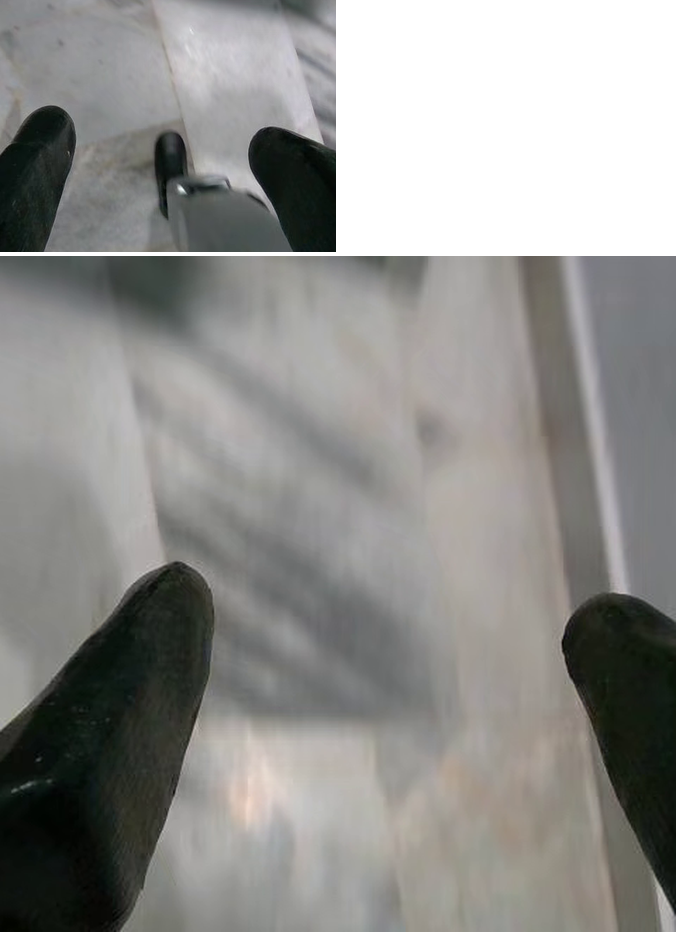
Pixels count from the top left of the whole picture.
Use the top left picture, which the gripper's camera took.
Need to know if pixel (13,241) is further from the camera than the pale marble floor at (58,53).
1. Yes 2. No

2. No

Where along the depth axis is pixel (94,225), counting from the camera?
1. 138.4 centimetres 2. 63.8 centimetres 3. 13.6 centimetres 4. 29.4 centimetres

2. 63.8 centimetres

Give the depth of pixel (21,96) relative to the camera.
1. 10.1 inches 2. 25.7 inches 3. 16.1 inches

2. 25.7 inches

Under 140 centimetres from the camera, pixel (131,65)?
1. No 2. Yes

2. Yes

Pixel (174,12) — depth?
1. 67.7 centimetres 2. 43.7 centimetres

1. 67.7 centimetres

